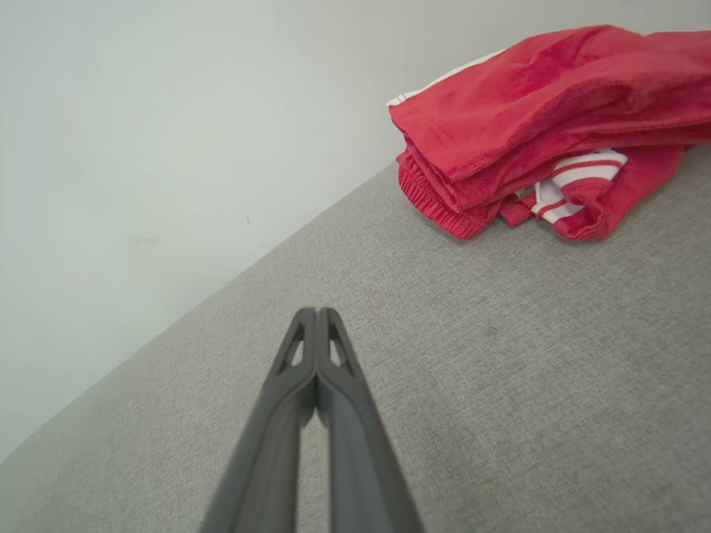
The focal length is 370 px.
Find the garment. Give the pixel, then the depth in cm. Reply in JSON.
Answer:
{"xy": [559, 126], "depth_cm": 18.7}

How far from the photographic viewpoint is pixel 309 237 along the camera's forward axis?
0.366 m

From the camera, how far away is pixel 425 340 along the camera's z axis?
205 millimetres

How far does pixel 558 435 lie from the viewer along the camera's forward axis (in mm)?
149

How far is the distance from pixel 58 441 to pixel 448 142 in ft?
1.698

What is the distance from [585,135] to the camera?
18.4cm

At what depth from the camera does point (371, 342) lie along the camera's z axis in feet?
0.732

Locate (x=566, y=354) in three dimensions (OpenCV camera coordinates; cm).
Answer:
(9.2, 3.9, 16.7)

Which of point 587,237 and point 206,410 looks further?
point 206,410

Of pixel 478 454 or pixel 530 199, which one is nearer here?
pixel 478 454

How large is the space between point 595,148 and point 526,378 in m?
0.117

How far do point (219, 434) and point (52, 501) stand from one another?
221 millimetres

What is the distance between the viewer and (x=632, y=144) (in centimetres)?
18.4

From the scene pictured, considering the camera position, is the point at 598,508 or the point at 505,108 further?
the point at 505,108

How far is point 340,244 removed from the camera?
324 mm

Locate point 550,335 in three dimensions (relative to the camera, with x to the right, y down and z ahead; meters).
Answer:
(0.089, 0.032, 0.176)

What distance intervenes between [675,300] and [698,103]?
0.293ft

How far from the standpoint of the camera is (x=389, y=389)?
0.195 m
